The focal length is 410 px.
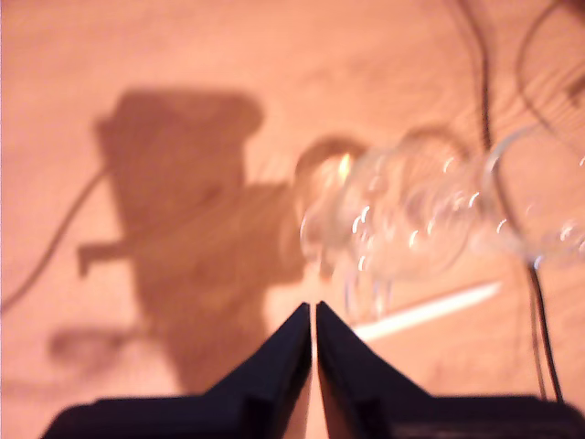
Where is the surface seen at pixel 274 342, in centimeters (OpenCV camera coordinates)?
(-0.7, 2.9, 10.3)

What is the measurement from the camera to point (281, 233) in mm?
282

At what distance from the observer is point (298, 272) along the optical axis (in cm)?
28.2

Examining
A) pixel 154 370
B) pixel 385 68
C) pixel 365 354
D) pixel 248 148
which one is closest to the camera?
pixel 365 354

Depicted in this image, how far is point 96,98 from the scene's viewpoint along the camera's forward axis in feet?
0.880

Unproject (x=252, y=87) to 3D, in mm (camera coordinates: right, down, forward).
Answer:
(-35, -98, 288)

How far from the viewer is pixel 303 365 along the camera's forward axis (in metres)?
0.106

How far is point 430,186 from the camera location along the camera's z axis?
30.7cm

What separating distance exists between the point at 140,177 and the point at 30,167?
0.064 meters

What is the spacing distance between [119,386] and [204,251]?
9.6 cm

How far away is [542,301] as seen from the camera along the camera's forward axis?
1.037ft

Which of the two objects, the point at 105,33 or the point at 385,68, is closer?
the point at 105,33

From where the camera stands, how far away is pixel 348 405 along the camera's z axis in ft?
0.261

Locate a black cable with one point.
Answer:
(545, 329)

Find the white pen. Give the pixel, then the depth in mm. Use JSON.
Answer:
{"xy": [427, 310], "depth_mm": 297}

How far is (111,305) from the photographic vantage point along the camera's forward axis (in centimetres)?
25.7

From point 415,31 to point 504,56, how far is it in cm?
7.6

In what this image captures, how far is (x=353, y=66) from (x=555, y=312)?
0.241 meters

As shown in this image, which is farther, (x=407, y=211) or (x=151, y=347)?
(x=407, y=211)
